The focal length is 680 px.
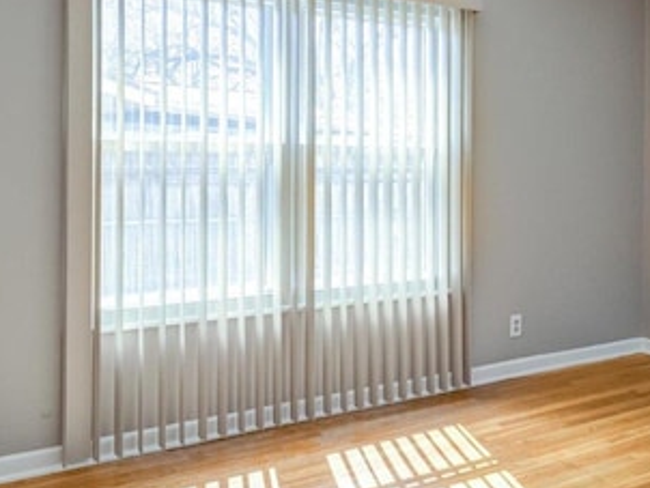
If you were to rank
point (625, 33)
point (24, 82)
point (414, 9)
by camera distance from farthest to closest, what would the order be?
point (625, 33) > point (414, 9) > point (24, 82)

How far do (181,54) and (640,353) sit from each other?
3.59 meters

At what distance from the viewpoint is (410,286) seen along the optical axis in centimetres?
384

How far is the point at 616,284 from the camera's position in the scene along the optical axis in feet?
14.8

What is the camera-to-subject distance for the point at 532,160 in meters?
4.14

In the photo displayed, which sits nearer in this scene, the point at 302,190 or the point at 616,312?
the point at 302,190

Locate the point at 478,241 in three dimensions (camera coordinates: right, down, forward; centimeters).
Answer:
(95, -1, 405)

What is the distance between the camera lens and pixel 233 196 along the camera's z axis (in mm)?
3376

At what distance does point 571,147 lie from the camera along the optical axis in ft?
13.9

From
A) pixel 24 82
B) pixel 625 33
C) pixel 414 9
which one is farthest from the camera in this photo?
pixel 625 33

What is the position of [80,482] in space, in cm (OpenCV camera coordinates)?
(-96, 96, 317)

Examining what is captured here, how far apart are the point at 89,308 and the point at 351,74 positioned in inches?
64.9

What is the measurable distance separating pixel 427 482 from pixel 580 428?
0.95 meters

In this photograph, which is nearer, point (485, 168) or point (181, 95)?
point (181, 95)

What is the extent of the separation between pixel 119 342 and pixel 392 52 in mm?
1950

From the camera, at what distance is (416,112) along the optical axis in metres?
3.72

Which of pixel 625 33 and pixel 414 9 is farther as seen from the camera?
pixel 625 33

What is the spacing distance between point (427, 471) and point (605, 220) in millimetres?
2328

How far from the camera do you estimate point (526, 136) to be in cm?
410

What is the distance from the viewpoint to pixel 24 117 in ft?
10.2

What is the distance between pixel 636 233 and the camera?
4558mm

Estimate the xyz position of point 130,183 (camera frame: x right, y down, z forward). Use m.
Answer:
(-0.83, -0.28, 3.21)

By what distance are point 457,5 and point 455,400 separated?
2.26m
